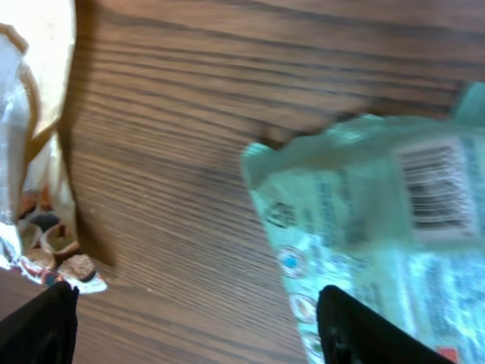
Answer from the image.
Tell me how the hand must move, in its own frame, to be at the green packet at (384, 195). right by 2 inches; up by 1 inch; forward by 1 inch
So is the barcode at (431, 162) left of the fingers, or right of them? right
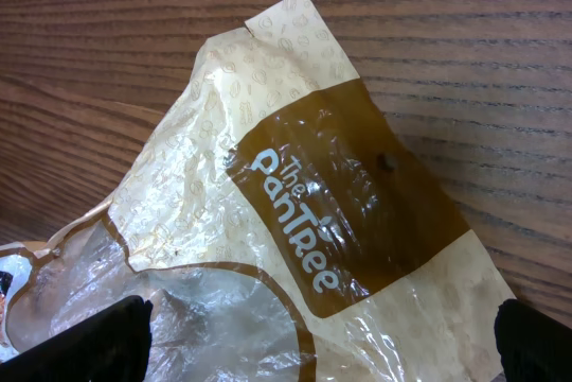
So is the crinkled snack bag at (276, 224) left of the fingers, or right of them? left
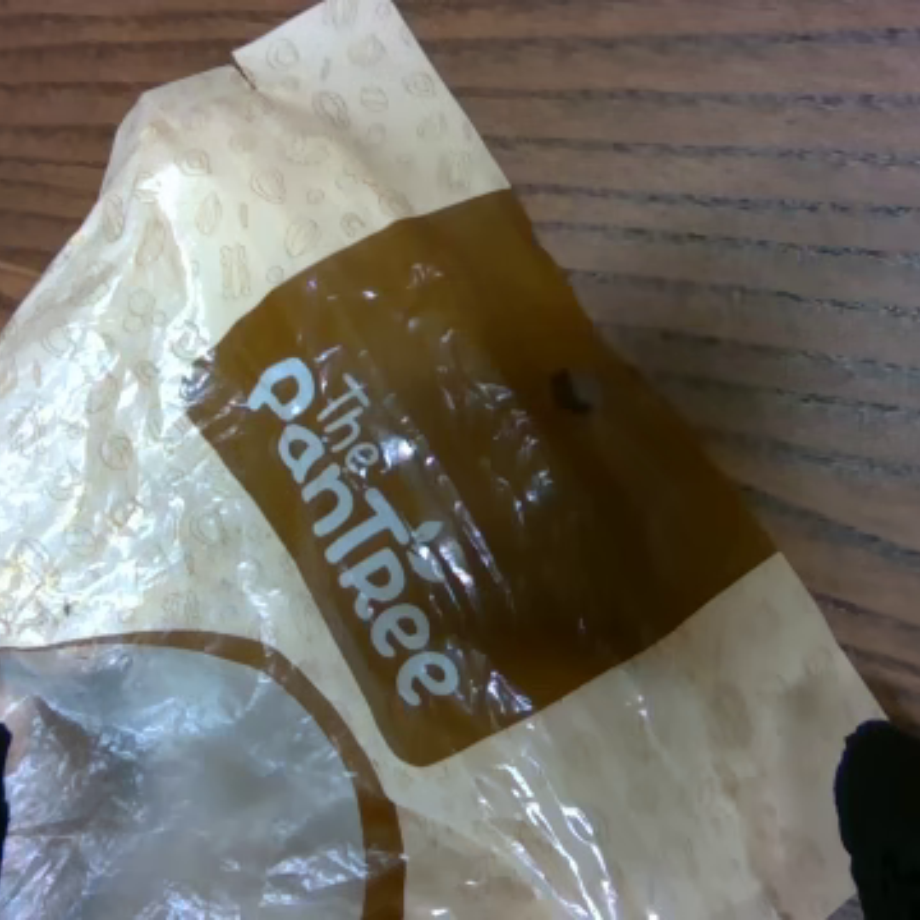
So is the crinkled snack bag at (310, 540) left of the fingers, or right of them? left
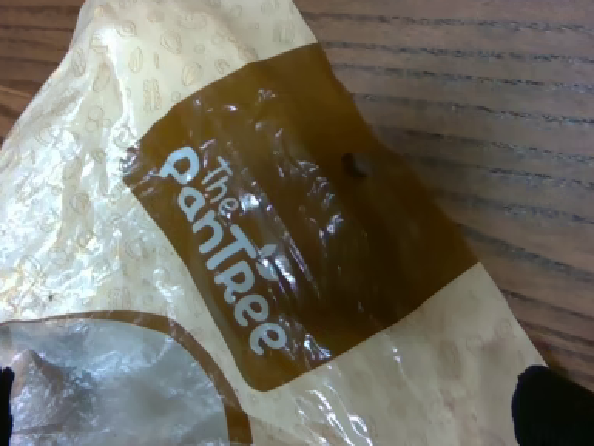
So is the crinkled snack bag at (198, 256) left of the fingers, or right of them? left
